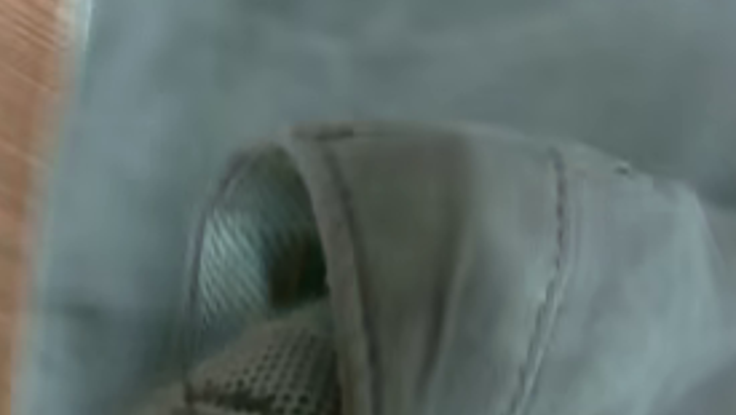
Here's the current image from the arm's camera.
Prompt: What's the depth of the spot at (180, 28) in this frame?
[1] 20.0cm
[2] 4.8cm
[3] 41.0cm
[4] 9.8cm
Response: [1] 20.0cm

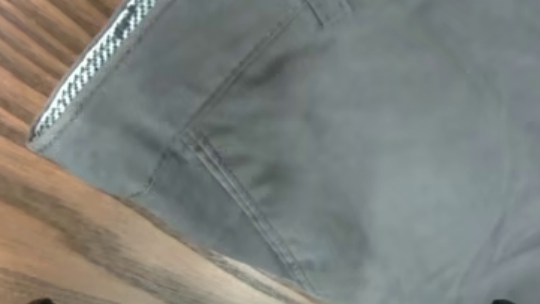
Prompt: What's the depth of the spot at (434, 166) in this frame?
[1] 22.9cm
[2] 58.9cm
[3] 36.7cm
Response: [1] 22.9cm

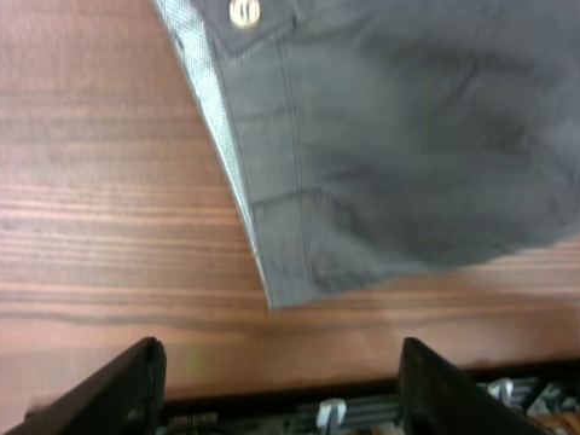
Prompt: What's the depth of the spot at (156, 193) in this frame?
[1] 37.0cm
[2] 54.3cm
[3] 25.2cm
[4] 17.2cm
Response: [3] 25.2cm

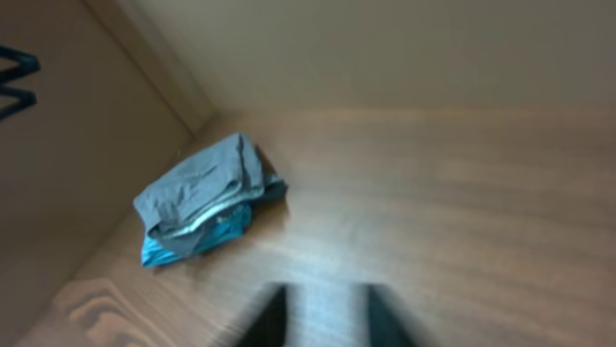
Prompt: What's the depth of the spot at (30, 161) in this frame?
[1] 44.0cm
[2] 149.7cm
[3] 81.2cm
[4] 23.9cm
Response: [3] 81.2cm

